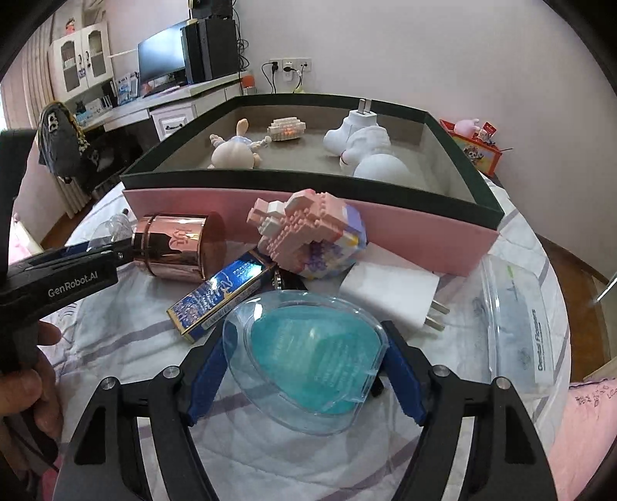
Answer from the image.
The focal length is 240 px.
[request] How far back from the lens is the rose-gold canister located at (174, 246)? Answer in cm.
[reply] It's roughly 12.0 centimeters from the lens.
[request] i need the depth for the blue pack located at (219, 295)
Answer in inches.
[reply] About 5.0 inches.
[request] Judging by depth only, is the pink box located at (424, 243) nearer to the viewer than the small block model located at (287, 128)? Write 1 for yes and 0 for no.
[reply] 1
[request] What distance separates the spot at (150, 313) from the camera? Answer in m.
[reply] The camera is 0.130 meters from the spot at (150, 313).
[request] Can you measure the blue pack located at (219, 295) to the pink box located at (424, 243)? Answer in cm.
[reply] It's about 12.5 centimeters.
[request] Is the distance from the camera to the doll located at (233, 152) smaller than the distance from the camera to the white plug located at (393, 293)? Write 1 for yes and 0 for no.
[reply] 0
